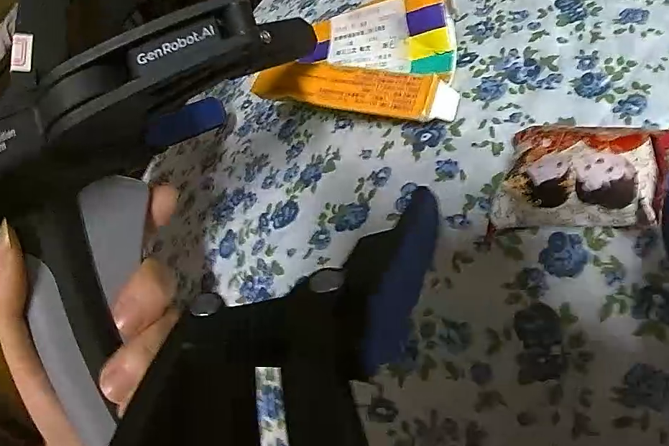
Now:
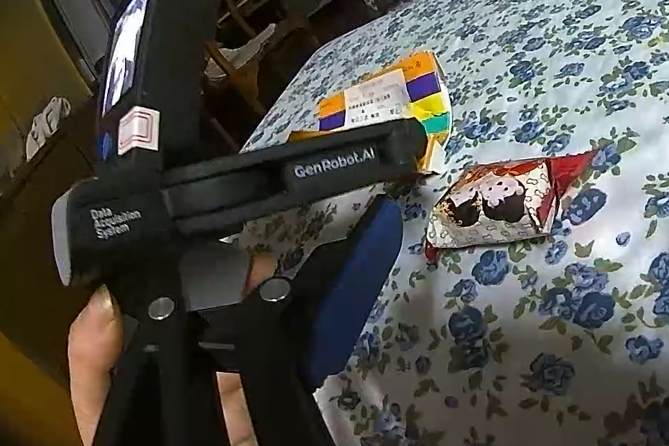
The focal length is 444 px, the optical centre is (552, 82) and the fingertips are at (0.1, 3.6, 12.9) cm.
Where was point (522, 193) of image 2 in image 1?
[632, 176]
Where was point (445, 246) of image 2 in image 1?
[506, 226]
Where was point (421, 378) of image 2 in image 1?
[481, 388]
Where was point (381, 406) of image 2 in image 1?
[428, 420]
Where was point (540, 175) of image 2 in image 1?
[648, 154]
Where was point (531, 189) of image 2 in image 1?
[642, 173]
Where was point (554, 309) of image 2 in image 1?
[651, 312]
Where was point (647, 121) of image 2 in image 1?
out of view
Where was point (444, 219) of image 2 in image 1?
[516, 196]
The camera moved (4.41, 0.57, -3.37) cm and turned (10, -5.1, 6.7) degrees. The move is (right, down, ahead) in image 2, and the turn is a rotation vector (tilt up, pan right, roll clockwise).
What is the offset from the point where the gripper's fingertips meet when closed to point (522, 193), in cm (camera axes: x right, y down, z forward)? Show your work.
Match in image 1: (632, 176)
Lens distortion: small
With the camera's turn undone = (632, 176) rotated by (-10, 5.1, -6.7) degrees = (695, 251)
Disparity in x = 695 - 522 = 173 px
Pixels from centre = 695 - 552 = 143 px
Depth = (focal length · move right - pixels from centre · move ahead) / disparity = (444 · 4.41 - 143 · (-3.37)) / 173 = (1958.04 - (-481.91)) / 173 = 2439.95 / 173 = 14.1 cm
Right of the camera = (x - centre x) · depth / focal length = (522 - 552) · 14.1 / 444 = -1.0 cm
Down from the camera = (y - centre y) · depth / focal length = (193 - 82) · 14.1 / 444 = 3.5 cm
Offset = (right, down, depth) - fingertips = (-1.0, 3.5, 14.1) - (0.1, 3.6, 12.9) = (-1.1, -0.1, 1.2) cm
Between the fingers? maybe
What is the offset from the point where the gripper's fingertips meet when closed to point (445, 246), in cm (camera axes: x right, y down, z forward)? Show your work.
Match in image 1: (506, 226)
Lens distortion: large, but it mostly cancels out here
With the camera's turn undone = (506, 226) rotated by (-10, 5.1, -6.7) degrees = (567, 319)
Disparity in x = 567 - 445 = 122 px
Pixels from centre = 567 - 552 = 15 px
Depth = (focal length · move right - pixels from centre · move ahead) / disparity = (444 · 4.41 - 15 · (-3.37)) / 122 = (1958.04 - (-50.55)) / 122 = 2008.59 / 122 = 16.5 cm
Right of the camera ≈ -4.2 cm
Down from the camera ≈ 6.5 cm
Offset = (right, down, depth) - fingertips = (-4.2, 6.5, 16.5) - (0.1, 3.6, 12.9) = (-4.3, 2.9, 3.6) cm
Between the fingers? no
